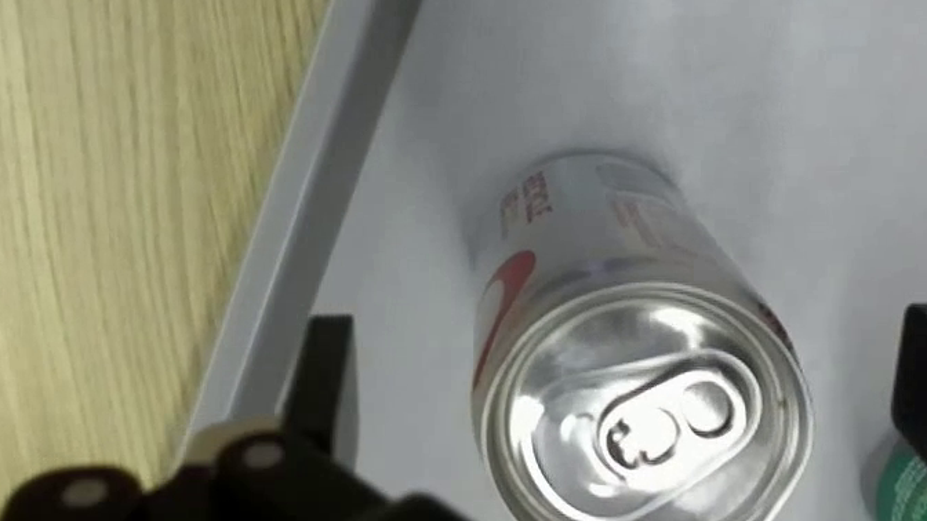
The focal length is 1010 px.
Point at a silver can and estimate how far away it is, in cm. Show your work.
Pixel: (640, 394)
Opposite edges: (475, 364), (793, 353)
Span in the image = √((793 − 475)² + (364 − 353)²) = 318 px
Physical span ≈ 5.2 cm
Depth = focal length × physical span ÷ span in the image = 1010 × 5.2 ÷ 318 = 16.5 cm
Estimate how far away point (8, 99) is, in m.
0.265
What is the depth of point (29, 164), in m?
0.269
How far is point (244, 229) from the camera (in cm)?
27.2
